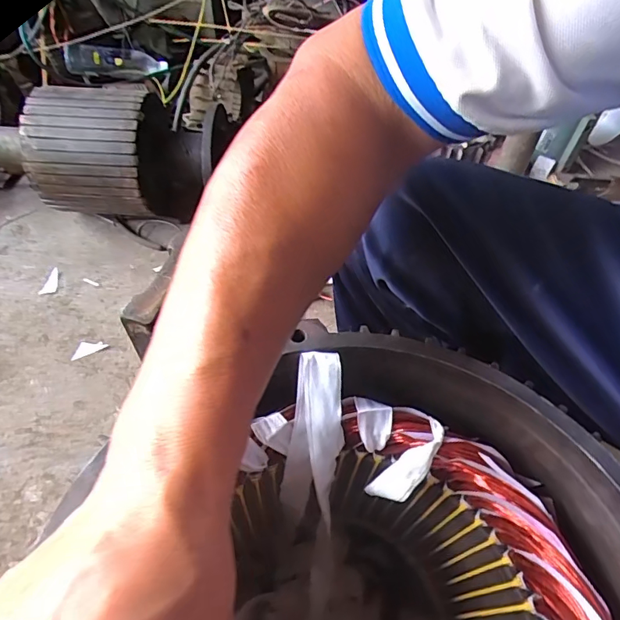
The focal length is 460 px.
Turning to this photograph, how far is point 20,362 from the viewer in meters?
0.788

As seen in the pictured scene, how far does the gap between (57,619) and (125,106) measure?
894 millimetres

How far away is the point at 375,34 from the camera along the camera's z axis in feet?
0.757

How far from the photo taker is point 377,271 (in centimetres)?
36.9

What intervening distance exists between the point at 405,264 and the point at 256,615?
46.2cm

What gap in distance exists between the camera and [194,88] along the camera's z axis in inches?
41.93

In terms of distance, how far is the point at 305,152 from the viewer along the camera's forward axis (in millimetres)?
225

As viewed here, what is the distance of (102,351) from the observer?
0.807m

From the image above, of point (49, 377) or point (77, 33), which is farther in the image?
point (77, 33)

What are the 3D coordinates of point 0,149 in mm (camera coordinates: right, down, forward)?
(-614, -319, 914)

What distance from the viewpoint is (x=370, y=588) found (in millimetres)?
601

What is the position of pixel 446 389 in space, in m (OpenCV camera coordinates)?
(0.100, 0.058, 0.336)

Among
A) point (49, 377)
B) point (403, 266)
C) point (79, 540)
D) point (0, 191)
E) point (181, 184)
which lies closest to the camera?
point (79, 540)

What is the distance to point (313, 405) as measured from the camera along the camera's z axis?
0.322 metres

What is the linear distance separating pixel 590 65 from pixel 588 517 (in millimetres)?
264

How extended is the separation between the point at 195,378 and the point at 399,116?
0.172 meters

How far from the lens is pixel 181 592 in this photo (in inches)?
5.95

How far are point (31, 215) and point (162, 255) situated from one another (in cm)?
31.9

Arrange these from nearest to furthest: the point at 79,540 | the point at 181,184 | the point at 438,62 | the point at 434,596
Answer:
the point at 79,540 < the point at 438,62 < the point at 434,596 < the point at 181,184

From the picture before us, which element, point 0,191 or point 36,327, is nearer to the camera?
point 36,327

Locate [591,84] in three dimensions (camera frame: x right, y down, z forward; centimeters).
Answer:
(13.1, -10.5, 21.5)

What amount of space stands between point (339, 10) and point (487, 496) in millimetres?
1025

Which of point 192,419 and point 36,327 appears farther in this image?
point 36,327
